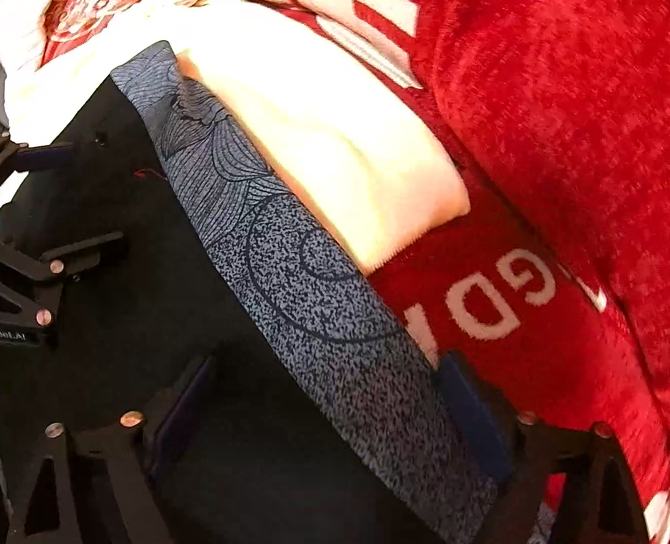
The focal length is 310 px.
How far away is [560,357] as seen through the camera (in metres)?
0.093

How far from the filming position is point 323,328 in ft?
0.342

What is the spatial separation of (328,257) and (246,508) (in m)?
0.098

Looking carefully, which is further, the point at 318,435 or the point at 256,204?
the point at 256,204

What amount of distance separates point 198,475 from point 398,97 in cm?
20.1

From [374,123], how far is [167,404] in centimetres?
14.7

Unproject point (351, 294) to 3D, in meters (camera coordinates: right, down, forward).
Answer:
(0.006, 0.008, 0.107)

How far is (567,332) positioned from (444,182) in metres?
0.083

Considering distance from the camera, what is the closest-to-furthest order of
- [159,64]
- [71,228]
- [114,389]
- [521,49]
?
[521,49], [114,389], [71,228], [159,64]

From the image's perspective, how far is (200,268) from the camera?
11.7 cm

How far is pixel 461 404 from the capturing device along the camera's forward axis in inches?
3.14

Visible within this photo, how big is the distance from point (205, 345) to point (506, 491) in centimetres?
10.6

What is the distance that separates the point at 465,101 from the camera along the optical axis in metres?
0.114

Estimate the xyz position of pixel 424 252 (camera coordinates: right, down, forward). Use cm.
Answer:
(3.6, -0.8, 11.8)

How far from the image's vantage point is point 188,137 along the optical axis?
5.34 inches

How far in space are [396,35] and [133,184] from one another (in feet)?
0.547

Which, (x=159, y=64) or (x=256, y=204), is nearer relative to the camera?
(x=256, y=204)

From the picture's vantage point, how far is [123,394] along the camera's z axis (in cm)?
9.7

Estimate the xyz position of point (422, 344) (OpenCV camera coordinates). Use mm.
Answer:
(31, 26, 105)

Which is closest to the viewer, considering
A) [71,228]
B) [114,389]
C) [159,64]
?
[114,389]

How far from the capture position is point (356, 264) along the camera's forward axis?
0.371 ft

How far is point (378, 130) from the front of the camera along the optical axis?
138mm

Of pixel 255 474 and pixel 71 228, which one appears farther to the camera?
pixel 71 228
